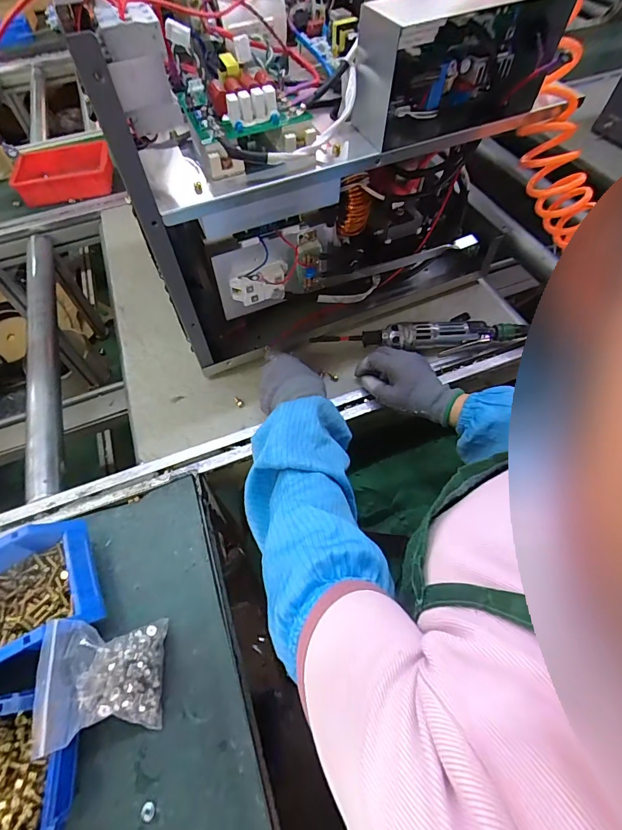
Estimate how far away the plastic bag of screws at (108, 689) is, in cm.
36.8
